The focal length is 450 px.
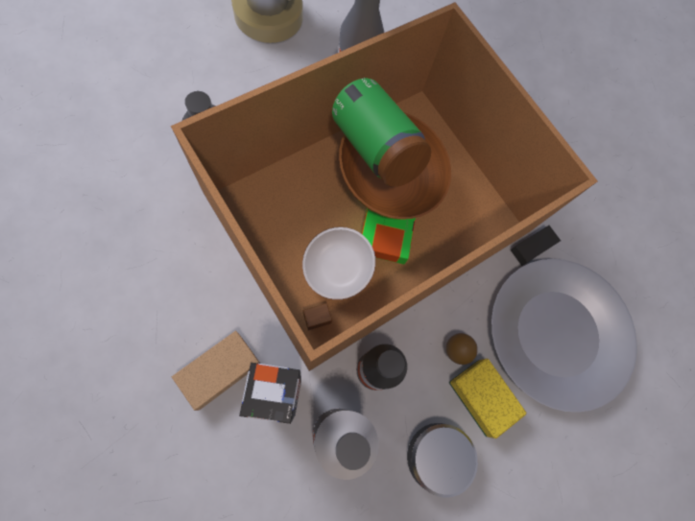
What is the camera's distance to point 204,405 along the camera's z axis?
56.9 centimetres

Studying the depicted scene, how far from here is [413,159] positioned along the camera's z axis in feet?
1.70

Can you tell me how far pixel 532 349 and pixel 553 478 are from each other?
6.69 inches

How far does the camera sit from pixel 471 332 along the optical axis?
2.094 feet

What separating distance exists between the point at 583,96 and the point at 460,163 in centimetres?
27.8

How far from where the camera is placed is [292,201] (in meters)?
0.67

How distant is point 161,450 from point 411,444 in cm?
31.1

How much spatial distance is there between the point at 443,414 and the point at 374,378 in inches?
5.74

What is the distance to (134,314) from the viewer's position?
60.4cm

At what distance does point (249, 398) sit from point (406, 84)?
21.06 inches

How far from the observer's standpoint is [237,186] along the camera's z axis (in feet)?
2.19

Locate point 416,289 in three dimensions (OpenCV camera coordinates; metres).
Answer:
(0.073, 0.030, 0.472)

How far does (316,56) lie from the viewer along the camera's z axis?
0.75m

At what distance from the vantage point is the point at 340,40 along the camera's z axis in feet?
2.00

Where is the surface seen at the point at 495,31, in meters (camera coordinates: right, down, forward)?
(0.267, -0.413, 0.807)

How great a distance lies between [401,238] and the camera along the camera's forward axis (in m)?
0.64

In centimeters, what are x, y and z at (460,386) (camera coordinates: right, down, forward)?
(14.8, 16.5, 58.2)

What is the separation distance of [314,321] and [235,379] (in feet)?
0.40
